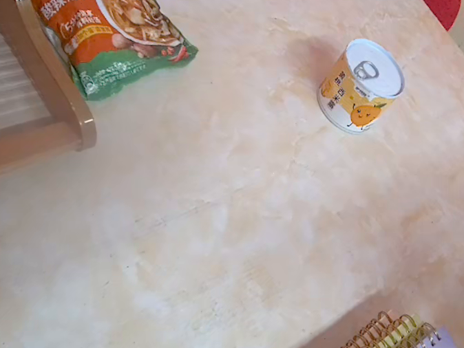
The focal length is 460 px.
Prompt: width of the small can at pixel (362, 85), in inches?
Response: ~3.7 inches.

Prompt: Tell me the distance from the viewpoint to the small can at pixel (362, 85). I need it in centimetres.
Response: ~46.5 centimetres.

